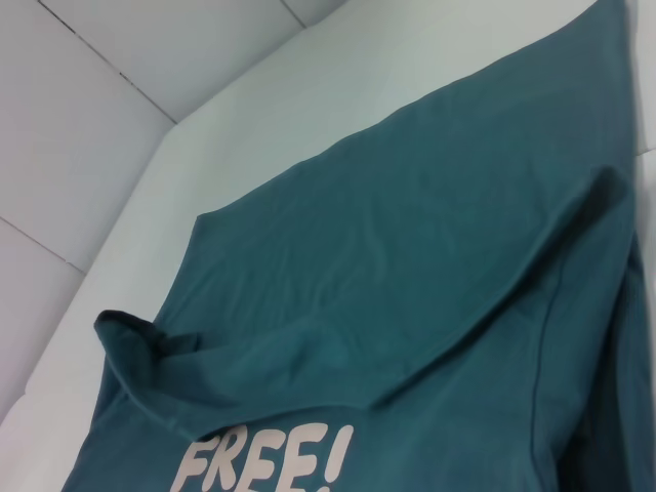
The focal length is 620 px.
For the log: distance between the surface at x=289, y=417 and the surface at x=349, y=269? A rough figure will do.
My estimate is 0.13 metres.
For the log: distance between the surface at x=232, y=74 and the surface at x=50, y=466? A rough figure will do.
My estimate is 0.73 metres.
For the log: distance between the surface at x=590, y=458 and the surface at x=137, y=327? A rough figure will do.
My estimate is 0.46 metres.
what is distance of the surface at x=137, y=327 to the camera
A rough figure will do.
About 0.62 metres.
Is the surface at x=590, y=458 farther from the camera than the surface at x=135, y=133?
no
